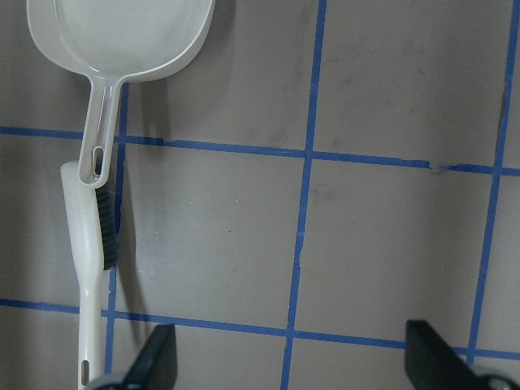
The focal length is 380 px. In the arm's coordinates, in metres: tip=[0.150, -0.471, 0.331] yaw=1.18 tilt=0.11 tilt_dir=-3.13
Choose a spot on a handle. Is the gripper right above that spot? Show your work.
Handle: at (106, 89)
Going straight down, the gripper lands at: (284, 238)
Error right in the image ~ -0.197 m
Error up in the image ~ 0.179 m
Image right, in the arm's axes = (cos(yaw), sin(yaw)) = (cos(1.18), sin(1.18)) = (0.381, 0.925)
Image up, in the arm's axes = (-sin(yaw), cos(yaw)) = (-0.925, 0.381)
Move = error right * image right + error up * image up = -0.197 * (0.381, 0.925) + 0.179 * (-0.925, 0.381) = (-0.241, -0.114) m
Target = tip + move = (0.150, -0.471) + (-0.241, -0.114) = (-0.091, -0.585) m
Distance to move = sqrt((-0.241)**2 + (-0.114)**2) = 0.267 m
Lined up (within 0.02 m)? 0.267 >= 0.02, so no
